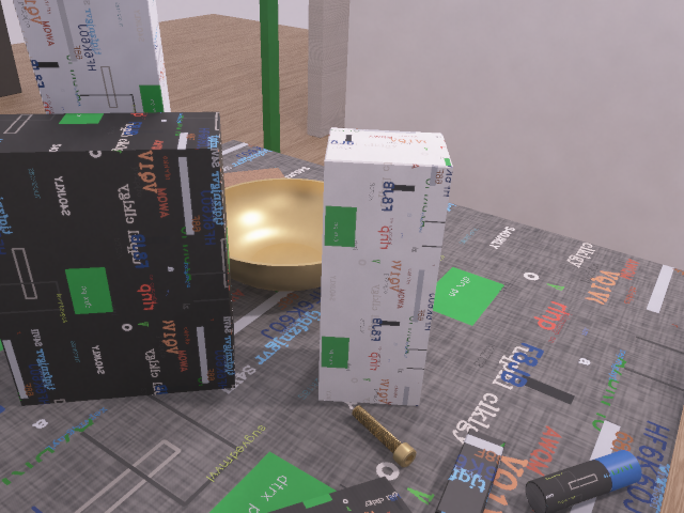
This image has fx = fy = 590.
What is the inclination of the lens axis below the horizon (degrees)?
31°
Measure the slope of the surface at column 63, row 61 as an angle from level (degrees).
77°
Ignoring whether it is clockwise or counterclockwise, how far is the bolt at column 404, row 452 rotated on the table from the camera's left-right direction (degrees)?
52°
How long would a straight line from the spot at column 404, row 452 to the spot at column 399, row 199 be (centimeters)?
14.4 centimetres
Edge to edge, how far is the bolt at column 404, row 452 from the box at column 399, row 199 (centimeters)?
1.0 centimetres
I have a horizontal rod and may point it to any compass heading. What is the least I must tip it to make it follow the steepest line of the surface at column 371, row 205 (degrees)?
90°
